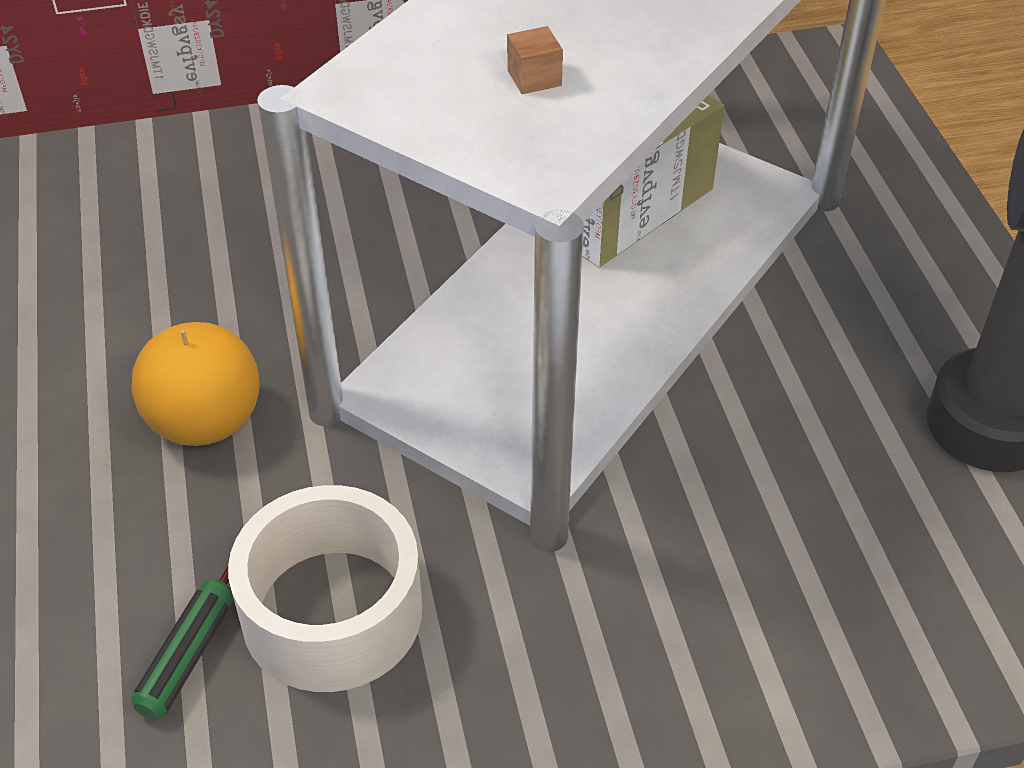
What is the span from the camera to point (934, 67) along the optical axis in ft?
7.929

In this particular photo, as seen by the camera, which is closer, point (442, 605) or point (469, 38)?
point (469, 38)

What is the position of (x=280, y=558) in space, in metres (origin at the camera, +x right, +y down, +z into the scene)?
(-0.123, 0.093, 0.749)

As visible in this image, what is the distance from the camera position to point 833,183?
937 millimetres

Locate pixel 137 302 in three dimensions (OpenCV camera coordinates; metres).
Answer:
(-0.238, -0.052, 0.897)

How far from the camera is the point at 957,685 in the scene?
2.342ft

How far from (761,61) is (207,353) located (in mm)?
514

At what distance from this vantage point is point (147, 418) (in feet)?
2.583

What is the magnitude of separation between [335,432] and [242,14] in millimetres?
527

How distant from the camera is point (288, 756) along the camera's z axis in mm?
688

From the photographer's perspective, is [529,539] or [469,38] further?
[529,539]

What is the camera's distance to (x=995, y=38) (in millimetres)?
2474

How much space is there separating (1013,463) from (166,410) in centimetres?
47.4

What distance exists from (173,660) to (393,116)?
289 millimetres

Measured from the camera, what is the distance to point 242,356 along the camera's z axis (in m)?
0.793

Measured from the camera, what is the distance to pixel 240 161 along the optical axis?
99.0 cm

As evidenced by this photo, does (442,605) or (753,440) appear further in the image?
(753,440)
